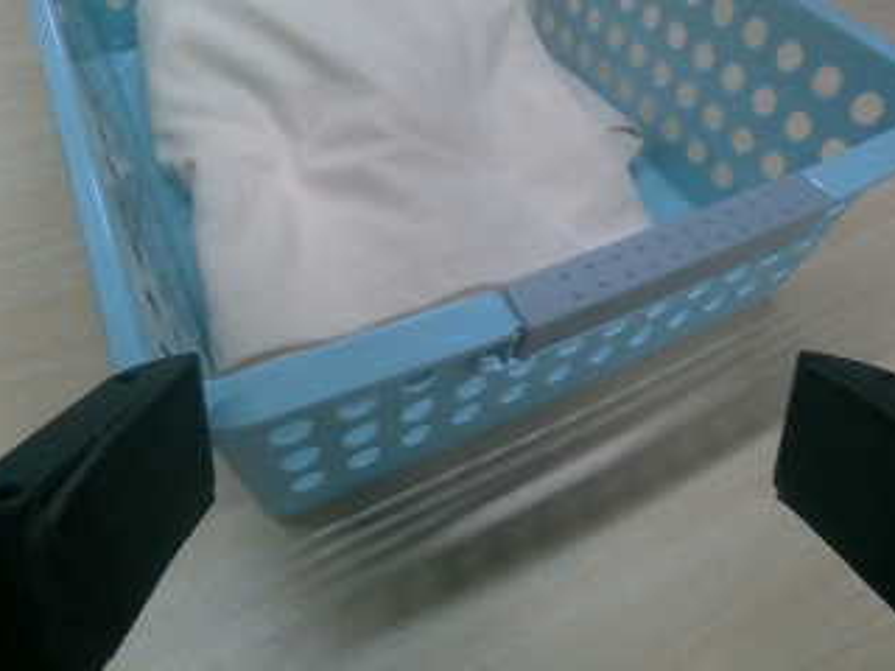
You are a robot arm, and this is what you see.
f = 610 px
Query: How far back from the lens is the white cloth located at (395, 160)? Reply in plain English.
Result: Measured from the camera, the white cloth located at (395, 160) is 8.5 in away.
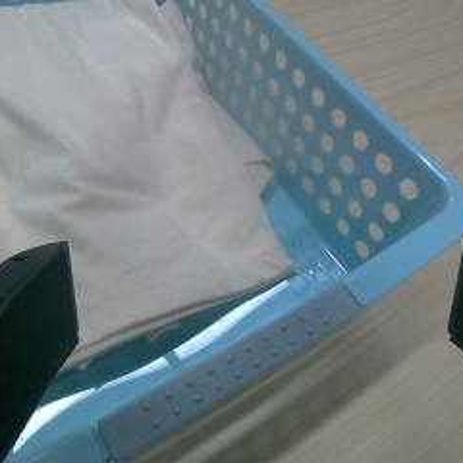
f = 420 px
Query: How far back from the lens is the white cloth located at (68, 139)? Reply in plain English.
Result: Measured from the camera, the white cloth located at (68, 139) is 8.1 in away.
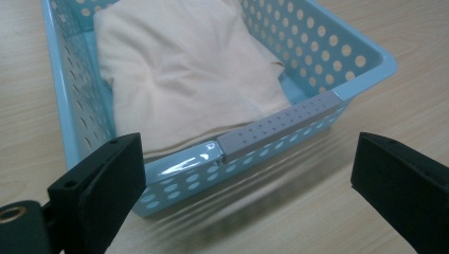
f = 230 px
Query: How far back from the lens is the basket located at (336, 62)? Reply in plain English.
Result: Measured from the camera, the basket located at (336, 62) is 7.9 in away.
